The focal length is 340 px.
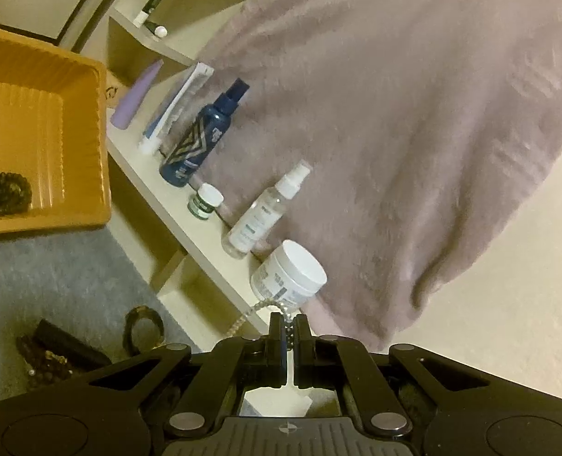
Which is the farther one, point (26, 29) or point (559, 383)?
point (26, 29)

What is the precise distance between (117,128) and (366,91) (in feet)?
1.084

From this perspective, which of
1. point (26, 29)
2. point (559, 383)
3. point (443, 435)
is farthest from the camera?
point (26, 29)

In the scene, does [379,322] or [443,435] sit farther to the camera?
[379,322]

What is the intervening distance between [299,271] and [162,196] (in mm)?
178

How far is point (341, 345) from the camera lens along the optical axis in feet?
0.298

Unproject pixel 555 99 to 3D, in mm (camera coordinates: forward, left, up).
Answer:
(277, -308, 149)

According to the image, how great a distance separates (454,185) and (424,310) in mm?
144

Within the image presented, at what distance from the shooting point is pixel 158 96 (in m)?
0.467

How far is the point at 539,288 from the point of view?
343 millimetres

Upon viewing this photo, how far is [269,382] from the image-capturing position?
0.088 metres

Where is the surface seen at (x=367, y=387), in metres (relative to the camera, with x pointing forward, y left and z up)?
(0.067, -0.019, -0.034)

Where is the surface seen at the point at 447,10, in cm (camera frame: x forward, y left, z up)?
(30.7, -19.1, 25.4)

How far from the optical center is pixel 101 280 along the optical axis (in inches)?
13.49

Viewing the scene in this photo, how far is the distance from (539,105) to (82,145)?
0.543 m

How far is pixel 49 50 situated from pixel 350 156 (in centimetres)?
37.1

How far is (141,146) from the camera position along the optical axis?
42.0 centimetres

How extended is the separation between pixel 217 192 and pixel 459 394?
0.379 m

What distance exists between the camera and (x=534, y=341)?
0.350m

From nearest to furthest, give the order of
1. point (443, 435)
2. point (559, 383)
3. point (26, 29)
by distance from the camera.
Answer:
1. point (443, 435)
2. point (559, 383)
3. point (26, 29)

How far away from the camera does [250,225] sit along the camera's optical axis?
0.371 m

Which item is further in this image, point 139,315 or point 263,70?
point 263,70

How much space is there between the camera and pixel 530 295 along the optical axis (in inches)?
13.73
